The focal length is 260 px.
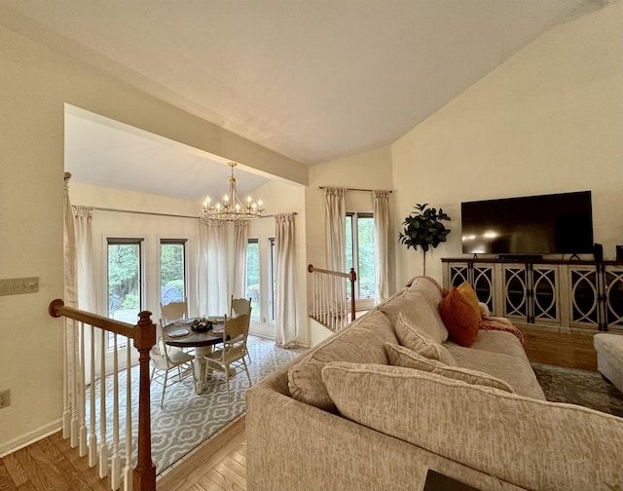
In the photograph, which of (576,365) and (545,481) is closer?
(545,481)

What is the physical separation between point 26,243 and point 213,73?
188 cm

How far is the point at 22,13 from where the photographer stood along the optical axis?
161 centimetres

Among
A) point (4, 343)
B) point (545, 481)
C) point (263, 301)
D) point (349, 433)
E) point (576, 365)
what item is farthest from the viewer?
point (263, 301)

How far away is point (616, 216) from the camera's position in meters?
3.36

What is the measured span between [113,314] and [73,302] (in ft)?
6.93

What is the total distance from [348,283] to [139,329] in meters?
3.76

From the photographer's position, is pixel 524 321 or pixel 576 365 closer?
pixel 576 365

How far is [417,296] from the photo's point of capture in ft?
7.13

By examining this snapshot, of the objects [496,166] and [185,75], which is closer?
[185,75]

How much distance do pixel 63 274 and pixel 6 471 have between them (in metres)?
1.18

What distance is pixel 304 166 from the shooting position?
4559 millimetres

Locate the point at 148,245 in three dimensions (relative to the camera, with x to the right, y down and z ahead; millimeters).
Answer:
(-2759, 8, 4469)

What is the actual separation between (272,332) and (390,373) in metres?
4.61

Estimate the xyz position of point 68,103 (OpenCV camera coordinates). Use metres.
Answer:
(-1.79, -1.04, 1.94)

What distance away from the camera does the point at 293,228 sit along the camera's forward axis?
182 inches

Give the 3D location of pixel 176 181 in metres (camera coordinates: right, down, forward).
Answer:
(-2.18, -1.03, 4.27)

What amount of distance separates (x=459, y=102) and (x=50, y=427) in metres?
6.09

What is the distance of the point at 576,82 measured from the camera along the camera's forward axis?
139 inches

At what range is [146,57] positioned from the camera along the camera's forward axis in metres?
2.01

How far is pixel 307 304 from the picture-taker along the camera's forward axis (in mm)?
4477

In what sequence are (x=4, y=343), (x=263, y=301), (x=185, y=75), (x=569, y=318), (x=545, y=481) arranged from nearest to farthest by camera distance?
(x=545, y=481) → (x=4, y=343) → (x=185, y=75) → (x=569, y=318) → (x=263, y=301)

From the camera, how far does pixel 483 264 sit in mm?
3877
